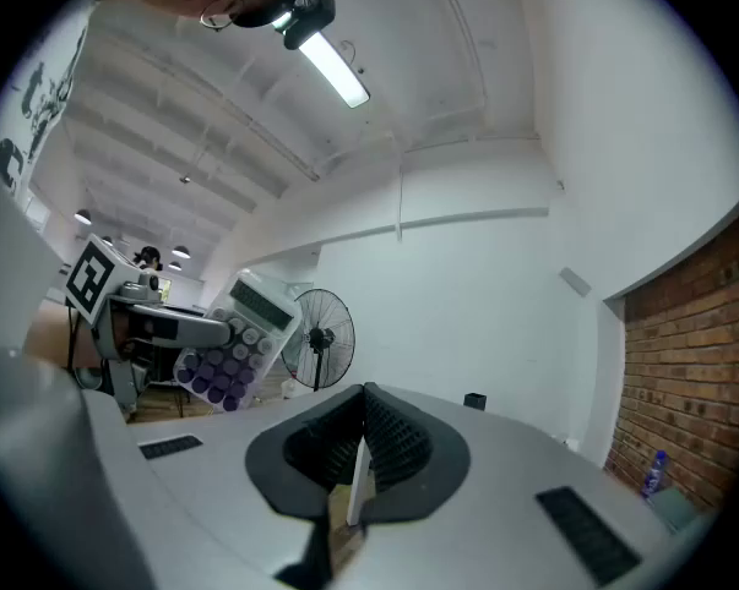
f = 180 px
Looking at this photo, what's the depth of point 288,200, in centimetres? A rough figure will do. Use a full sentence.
Point 288,200 sits 346 centimetres from the camera.
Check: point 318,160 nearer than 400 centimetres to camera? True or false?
True
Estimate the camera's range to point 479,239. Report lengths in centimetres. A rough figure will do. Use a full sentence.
From where the picture was taken, point 479,239 is about 143 centimetres away.
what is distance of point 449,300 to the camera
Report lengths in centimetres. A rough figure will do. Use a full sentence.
The estimated depth of point 449,300 from the camera is 145 centimetres.
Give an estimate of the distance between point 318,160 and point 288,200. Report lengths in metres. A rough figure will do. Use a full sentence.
Measured point to point, point 318,160 and point 288,200 are 1.14 metres apart.
